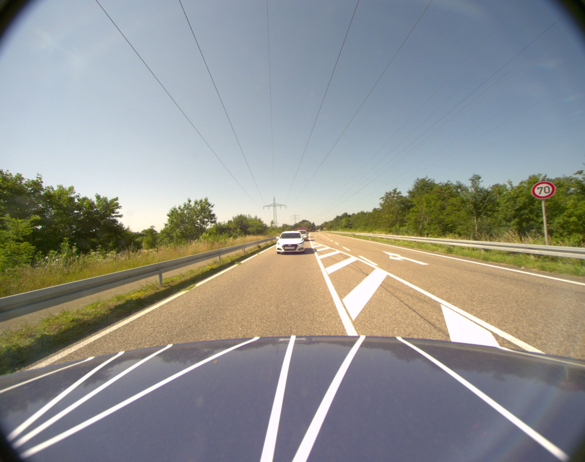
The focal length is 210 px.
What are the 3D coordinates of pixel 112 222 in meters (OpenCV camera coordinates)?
(-14.73, -0.92, 16.76)

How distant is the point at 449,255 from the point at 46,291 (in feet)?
51.9

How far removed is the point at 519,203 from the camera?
14.9 metres

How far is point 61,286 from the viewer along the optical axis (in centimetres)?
656

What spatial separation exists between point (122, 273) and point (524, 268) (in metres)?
14.6

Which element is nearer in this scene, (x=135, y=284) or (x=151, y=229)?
(x=135, y=284)

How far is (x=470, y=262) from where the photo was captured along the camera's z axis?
8731mm

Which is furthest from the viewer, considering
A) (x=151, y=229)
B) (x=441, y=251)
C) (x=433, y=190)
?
(x=151, y=229)

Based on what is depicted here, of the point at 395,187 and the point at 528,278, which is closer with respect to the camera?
the point at 528,278

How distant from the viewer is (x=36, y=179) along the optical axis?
39.9 feet

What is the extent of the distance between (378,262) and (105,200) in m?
20.8

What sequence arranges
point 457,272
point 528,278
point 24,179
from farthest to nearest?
1. point 24,179
2. point 457,272
3. point 528,278

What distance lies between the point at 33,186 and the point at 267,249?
49.1 feet

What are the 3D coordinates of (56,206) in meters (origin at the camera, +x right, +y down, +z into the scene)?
(-14.89, -1.65, 12.90)

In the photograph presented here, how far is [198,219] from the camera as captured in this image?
31583 millimetres

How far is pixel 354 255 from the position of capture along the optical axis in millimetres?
12652

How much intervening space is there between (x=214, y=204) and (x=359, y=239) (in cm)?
2294

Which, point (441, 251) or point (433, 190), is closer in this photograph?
point (441, 251)

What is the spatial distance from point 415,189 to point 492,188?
1126 inches

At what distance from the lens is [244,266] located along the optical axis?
380 inches

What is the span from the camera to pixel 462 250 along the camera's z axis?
409 inches

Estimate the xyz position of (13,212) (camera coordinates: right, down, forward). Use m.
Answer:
(-15.61, -1.16, 11.45)

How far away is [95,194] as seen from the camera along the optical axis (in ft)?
51.8
